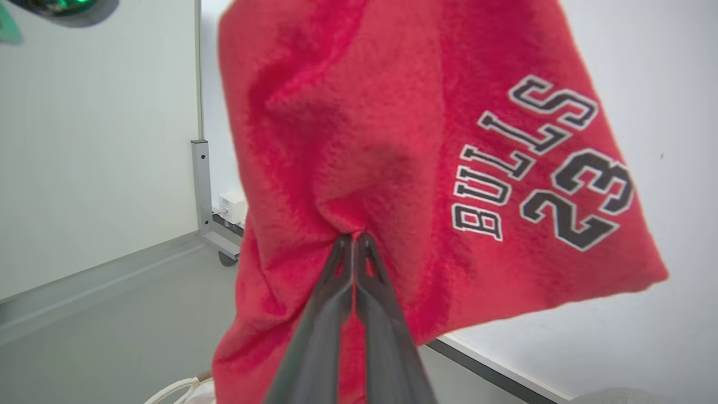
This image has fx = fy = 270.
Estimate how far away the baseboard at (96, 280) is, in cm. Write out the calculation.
Real size ≈ 9.0 cm
Edges: (91, 268), (104, 299)
Size in the image = √((104 − 91)² + (299 − 268)²) = 34 px
Distance = focal length × real size / size in the image = 270 × 9.0 / 34 = 71.5 cm
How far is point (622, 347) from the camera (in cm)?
50.6
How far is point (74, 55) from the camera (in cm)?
52.8
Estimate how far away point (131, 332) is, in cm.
64.5
